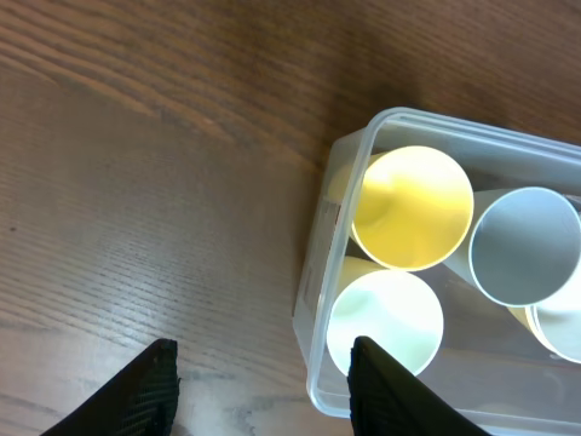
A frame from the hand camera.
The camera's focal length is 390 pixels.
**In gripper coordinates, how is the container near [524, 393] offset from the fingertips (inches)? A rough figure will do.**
10 inches to the right, 9 inches down and 7 inches forward from the fingertips.

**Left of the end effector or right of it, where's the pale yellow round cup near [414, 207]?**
Pretty sure it's right.

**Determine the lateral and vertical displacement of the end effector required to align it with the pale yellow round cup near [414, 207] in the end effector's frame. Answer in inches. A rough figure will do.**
To center the pale yellow round cup near [414, 207] on the tool axis, the gripper moves 5 inches to the right and 2 inches down.

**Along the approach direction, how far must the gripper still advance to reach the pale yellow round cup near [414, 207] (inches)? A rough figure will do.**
The pale yellow round cup near [414, 207] is 7 inches ahead.

